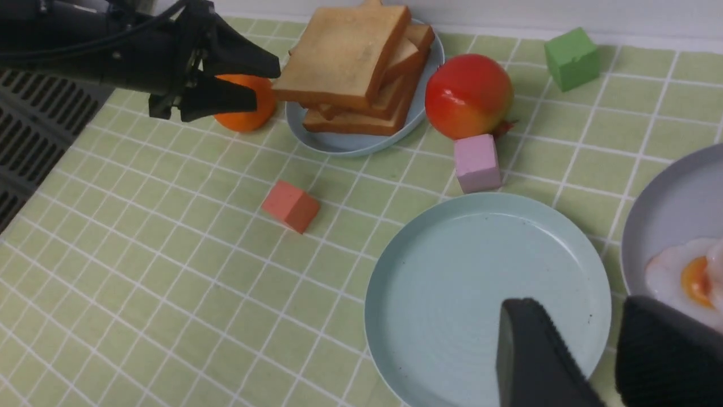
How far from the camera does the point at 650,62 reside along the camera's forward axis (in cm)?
45.3

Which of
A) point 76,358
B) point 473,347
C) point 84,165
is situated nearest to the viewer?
point 473,347

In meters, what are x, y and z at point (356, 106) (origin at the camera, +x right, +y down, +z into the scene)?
(-0.005, -0.093, 0.494)

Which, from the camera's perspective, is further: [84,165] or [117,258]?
[84,165]

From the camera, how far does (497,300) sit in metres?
0.40

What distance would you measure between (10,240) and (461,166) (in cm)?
63.7

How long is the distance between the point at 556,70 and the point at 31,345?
2.071ft

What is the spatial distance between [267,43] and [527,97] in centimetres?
37.7

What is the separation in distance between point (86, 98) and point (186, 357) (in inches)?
27.17

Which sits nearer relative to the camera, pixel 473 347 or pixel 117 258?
pixel 473 347

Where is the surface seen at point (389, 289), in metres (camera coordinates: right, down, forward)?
(0.024, 0.074, 0.440)

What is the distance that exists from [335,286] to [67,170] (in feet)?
1.62

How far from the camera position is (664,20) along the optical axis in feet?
1.46

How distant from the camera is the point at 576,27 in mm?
496

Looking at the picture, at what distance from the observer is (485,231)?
1.420 ft

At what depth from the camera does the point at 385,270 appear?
443mm

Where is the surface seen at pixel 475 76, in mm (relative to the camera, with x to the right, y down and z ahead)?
(95, -106, 430)

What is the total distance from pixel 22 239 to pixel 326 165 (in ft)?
1.50

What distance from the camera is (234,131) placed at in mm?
639

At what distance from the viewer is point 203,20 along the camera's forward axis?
403mm

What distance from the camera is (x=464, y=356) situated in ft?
1.28

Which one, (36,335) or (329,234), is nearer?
(329,234)

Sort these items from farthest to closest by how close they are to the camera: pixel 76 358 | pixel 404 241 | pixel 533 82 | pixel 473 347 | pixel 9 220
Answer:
pixel 9 220
pixel 76 358
pixel 533 82
pixel 404 241
pixel 473 347
